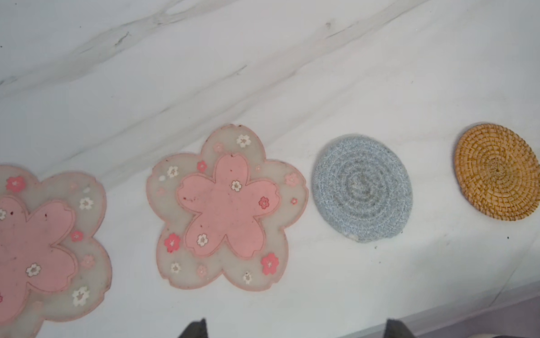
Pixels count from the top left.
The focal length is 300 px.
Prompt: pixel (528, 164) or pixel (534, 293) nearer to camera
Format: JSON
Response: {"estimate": "pixel (534, 293)"}

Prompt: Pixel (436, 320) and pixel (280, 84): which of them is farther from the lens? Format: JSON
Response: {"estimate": "pixel (280, 84)"}

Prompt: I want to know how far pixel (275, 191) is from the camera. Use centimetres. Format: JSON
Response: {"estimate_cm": 30.8}

